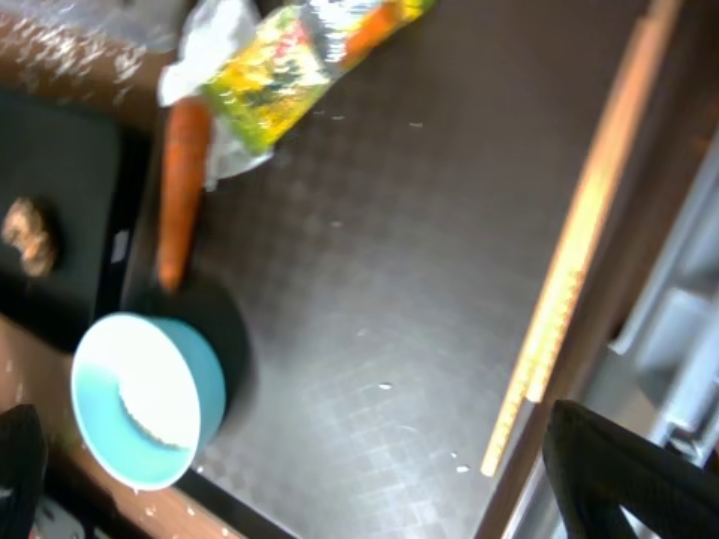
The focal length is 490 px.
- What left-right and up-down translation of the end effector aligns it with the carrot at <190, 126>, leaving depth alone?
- Left: 0.072 m, up: 0.023 m
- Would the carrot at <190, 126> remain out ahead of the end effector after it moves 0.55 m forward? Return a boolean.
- False
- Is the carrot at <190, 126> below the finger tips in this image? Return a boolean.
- False
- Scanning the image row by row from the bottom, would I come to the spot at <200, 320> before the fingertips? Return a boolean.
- False
